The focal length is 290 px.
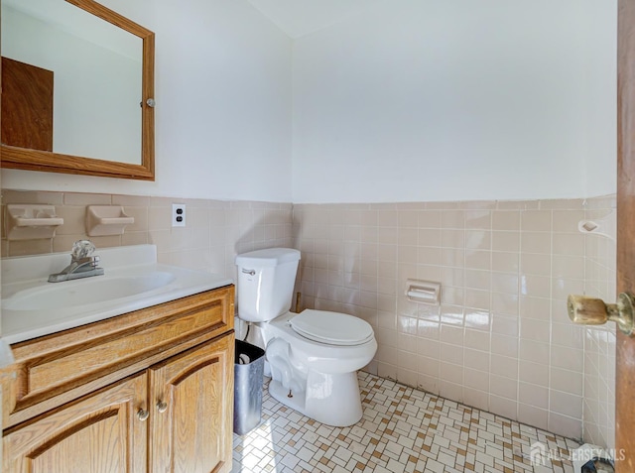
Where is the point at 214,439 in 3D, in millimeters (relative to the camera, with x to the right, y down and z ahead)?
(-364, 721, 1021)

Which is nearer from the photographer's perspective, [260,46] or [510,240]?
[510,240]

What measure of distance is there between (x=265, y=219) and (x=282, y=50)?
4.10 ft

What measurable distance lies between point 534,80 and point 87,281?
2.12 metres

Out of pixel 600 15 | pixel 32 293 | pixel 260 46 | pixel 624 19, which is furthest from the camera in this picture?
pixel 260 46

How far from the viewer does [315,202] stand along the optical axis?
210 cm

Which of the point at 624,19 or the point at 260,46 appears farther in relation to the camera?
the point at 260,46

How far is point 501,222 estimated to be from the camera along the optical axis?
4.90 feet

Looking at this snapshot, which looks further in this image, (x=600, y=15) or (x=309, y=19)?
(x=309, y=19)

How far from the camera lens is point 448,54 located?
5.28 feet

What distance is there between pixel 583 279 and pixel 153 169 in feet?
6.63

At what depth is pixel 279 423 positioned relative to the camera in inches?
57.6

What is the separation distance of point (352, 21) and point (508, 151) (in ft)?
4.31

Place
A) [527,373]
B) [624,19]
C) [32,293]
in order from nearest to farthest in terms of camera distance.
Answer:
[624,19] → [32,293] → [527,373]

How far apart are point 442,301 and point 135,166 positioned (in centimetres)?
168

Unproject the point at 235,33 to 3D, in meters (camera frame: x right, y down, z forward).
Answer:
(-0.49, -1.21, 1.71)

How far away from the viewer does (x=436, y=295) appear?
1.61 metres

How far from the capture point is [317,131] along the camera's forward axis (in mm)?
2080

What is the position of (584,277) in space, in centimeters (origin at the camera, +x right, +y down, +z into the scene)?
(123, 19, 133)

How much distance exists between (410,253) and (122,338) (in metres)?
1.47

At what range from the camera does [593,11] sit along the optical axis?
1254 mm

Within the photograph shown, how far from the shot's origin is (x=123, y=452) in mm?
758

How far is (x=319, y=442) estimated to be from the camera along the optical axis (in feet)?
4.41
